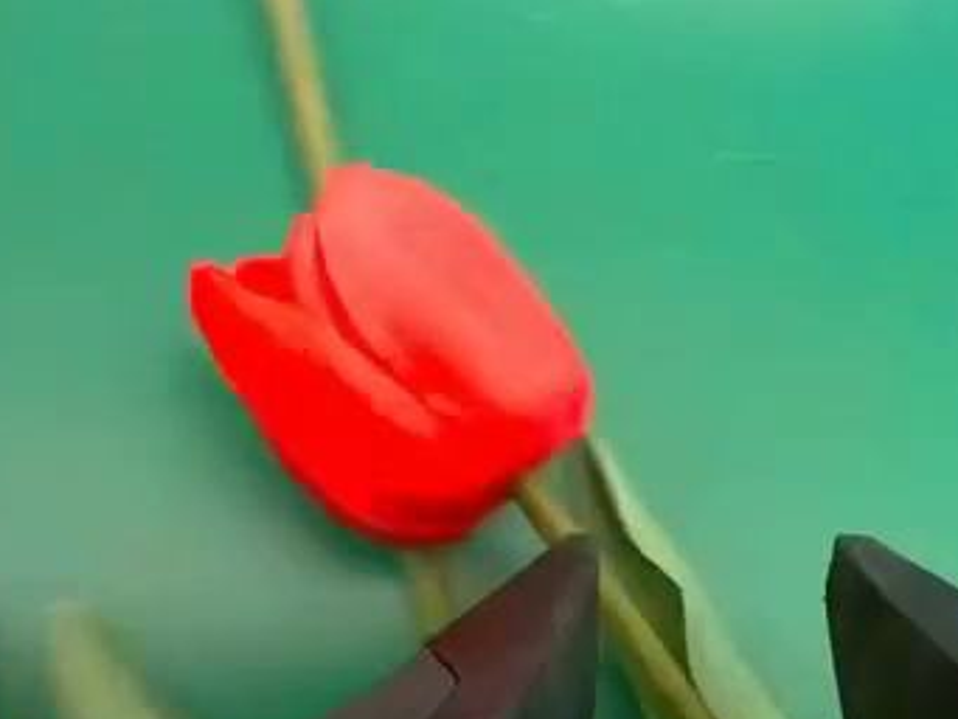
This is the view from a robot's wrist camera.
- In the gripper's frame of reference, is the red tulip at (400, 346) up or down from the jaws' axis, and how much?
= up 0.025 meters
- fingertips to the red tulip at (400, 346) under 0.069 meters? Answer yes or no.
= yes
